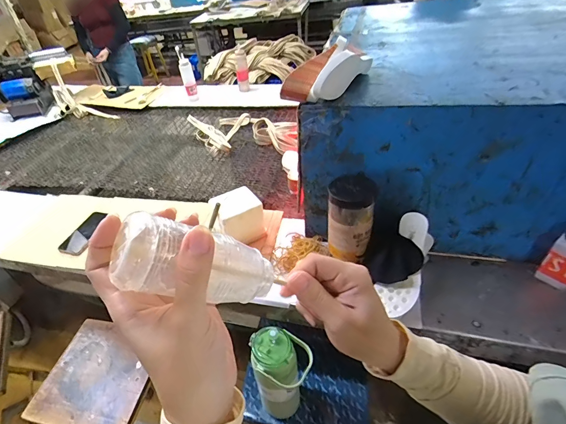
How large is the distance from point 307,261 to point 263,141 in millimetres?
1059

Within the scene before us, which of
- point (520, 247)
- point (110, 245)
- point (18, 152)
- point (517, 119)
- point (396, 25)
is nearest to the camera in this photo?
point (110, 245)

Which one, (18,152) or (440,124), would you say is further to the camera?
(18,152)

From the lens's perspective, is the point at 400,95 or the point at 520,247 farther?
the point at 520,247

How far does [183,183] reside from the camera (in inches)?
47.06

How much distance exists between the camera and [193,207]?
921mm

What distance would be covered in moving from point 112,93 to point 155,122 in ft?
1.31

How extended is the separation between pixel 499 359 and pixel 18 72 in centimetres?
223.4

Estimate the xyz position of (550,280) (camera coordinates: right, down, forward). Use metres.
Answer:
(0.530, 0.137, 0.724)

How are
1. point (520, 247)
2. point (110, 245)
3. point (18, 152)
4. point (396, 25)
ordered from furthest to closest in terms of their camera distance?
point (18, 152) → point (396, 25) → point (520, 247) → point (110, 245)

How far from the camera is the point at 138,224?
196 millimetres

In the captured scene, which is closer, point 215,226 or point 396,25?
point 215,226

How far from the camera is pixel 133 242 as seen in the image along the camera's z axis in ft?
0.60

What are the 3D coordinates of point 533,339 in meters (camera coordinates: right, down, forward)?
(0.449, 0.232, 0.654)

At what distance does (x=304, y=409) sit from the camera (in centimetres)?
81.7

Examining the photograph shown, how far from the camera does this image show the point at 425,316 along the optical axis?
0.69 metres

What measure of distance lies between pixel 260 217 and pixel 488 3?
111.0cm

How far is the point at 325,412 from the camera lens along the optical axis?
802 millimetres

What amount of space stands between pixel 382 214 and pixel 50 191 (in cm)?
110.6

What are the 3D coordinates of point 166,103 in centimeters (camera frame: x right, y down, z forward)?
(-60.2, -55.9, 166.6)

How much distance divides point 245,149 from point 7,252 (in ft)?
2.79

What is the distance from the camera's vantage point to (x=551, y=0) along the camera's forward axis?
3.597 ft

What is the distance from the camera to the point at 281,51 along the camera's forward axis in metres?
2.04
